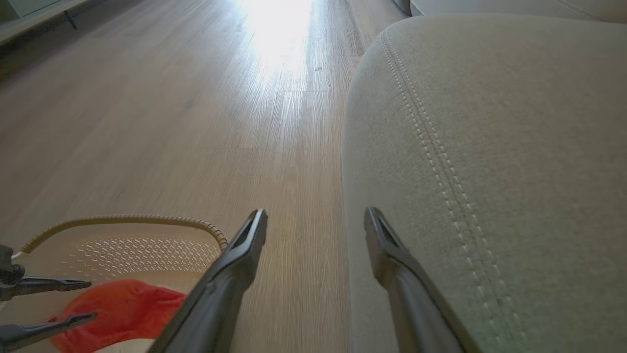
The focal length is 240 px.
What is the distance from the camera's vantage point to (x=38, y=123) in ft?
2.465

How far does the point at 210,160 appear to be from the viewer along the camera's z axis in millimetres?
631

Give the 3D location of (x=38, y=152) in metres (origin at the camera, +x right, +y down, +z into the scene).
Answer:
(-0.788, -0.068, 0.665)

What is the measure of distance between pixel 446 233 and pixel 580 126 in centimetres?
11.3

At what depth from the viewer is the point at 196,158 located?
63.4cm

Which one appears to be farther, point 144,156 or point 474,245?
point 144,156

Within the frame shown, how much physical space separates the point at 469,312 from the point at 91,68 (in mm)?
1439

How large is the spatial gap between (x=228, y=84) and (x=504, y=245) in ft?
3.106

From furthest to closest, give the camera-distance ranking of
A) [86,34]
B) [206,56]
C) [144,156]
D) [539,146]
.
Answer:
[86,34], [206,56], [144,156], [539,146]

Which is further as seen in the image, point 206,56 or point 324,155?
point 206,56

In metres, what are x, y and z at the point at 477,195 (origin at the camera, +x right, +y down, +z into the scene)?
(0.095, 0.011, 0.139)

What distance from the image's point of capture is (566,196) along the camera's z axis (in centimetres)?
12.0

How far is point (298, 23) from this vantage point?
4.293ft

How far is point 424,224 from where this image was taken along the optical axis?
6.28 inches

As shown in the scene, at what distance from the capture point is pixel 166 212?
0.523 meters

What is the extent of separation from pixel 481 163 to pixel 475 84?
0.089 metres

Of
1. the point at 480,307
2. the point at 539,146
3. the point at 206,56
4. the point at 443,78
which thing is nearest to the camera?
the point at 480,307

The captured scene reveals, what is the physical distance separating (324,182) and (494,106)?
429 mm

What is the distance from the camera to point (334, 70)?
3.128 ft

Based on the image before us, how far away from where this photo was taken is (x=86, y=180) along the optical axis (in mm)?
593

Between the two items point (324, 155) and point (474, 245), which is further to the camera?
point (324, 155)

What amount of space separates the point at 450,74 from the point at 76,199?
77.1cm

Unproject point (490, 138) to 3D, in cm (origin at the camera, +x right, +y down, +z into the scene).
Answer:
(11.6, -2.5, 15.9)
